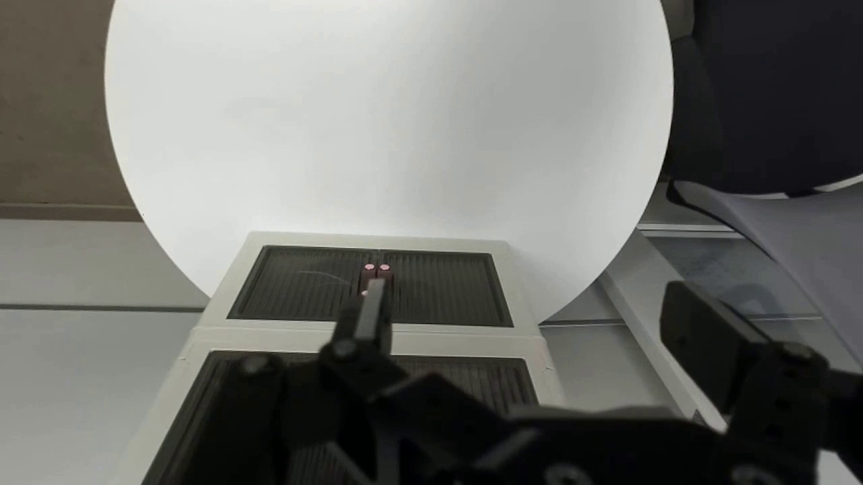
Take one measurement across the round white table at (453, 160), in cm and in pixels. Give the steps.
Physical span ≈ 90.7 cm
Edge pixels: (117, 160), (661, 160)
Apparent span = 661 - 117 = 544 px
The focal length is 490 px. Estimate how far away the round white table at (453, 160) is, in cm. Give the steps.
Depth = focal length × physical span / apparent span = 490 × 90.7 / 544 = 81.7 cm
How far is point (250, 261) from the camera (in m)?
0.81
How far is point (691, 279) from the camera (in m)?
1.40
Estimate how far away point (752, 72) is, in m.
0.95
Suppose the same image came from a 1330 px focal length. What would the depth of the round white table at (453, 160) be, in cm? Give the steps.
Depth = focal length × physical span / apparent span = 1330 × 90.7 / 544 = 221.7 cm
